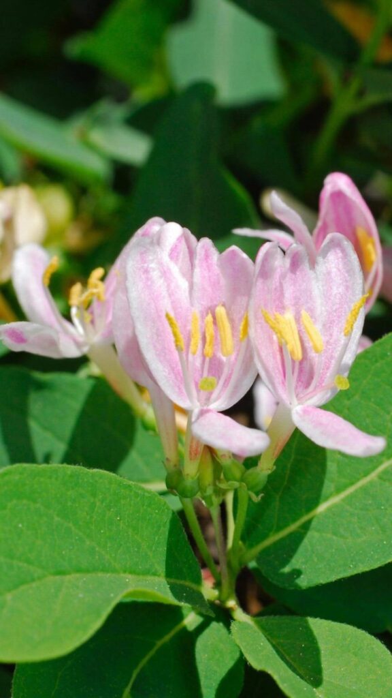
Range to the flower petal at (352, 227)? About 0.10 metres
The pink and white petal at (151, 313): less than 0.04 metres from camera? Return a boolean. False
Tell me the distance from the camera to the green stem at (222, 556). About 0.09 metres
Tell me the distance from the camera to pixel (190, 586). About 0.08 metres
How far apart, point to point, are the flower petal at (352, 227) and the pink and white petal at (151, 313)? About 0.02 metres
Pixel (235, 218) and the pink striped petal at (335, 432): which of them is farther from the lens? Pixel (235, 218)
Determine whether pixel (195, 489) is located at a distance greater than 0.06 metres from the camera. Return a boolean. True
